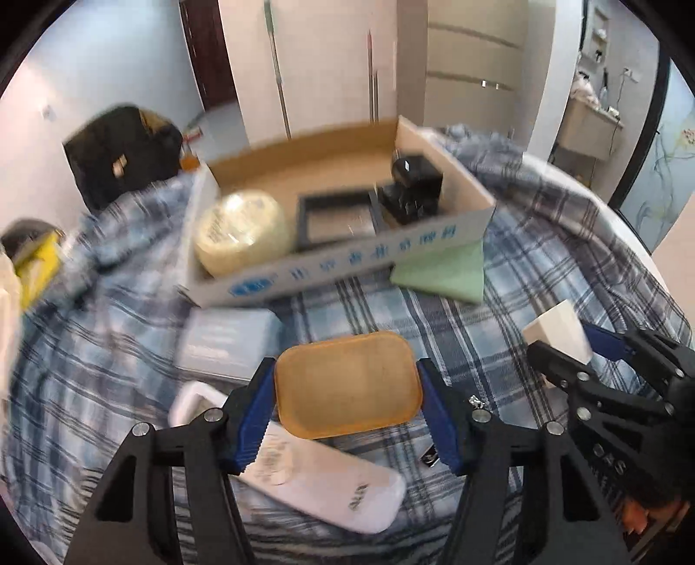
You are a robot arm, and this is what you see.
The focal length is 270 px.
the surface at <214, 107> distance from lens = 3006 mm.
the surface at <194, 201> depth (from camera) = 207 mm.
closest to lens, the surface at <401, 200> or the surface at <504, 157> = The surface at <401, 200>.
the surface at <283, 202> depth estimate = 253 mm.
less depth (the surface at <512, 247> vs the surface at <154, 338>) = The surface at <154, 338>.
true distance the surface at <401, 200> to the surface at <194, 201> = 186 mm.
